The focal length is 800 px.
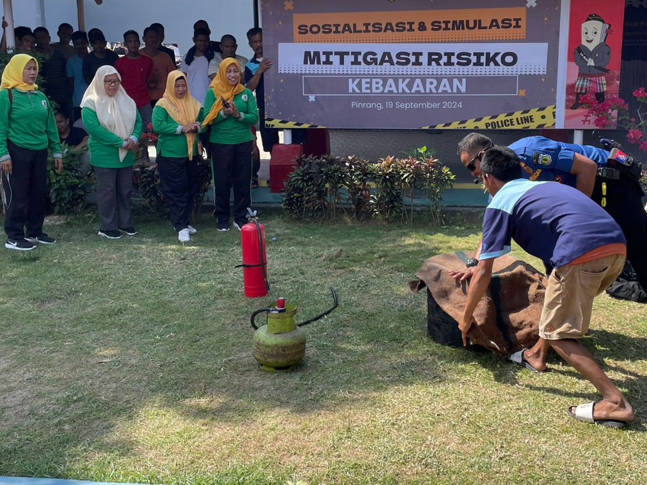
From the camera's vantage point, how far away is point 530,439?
4.07 m

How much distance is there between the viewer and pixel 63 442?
4249 millimetres

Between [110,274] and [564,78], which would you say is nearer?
[110,274]

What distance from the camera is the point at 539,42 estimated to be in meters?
8.71

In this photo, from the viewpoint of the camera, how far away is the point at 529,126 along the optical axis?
8.83 metres

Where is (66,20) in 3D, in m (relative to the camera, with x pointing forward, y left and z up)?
(23.35, 7.52, 6.51)

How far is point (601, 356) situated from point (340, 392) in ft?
5.60

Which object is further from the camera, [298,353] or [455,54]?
[455,54]

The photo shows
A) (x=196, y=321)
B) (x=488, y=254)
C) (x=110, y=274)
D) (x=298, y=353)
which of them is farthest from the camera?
(x=110, y=274)

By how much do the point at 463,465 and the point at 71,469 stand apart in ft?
6.23

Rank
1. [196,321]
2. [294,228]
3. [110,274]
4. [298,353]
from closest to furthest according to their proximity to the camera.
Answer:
[298,353] → [196,321] → [110,274] → [294,228]

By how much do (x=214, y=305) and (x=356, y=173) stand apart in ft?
9.16

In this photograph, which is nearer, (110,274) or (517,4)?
(110,274)

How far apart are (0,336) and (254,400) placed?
86.0 inches

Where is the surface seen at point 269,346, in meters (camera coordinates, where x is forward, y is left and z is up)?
(4.88, 0.33, -0.63)

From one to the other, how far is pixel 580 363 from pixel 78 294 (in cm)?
414

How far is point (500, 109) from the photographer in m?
8.93

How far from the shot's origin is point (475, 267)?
4.38 meters

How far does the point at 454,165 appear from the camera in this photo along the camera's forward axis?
33.7ft

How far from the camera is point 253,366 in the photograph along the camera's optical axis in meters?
5.09

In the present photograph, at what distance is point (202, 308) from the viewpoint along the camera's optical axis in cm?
615

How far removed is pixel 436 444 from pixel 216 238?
447cm

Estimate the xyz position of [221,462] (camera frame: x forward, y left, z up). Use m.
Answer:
(4.00, 0.50, -1.07)
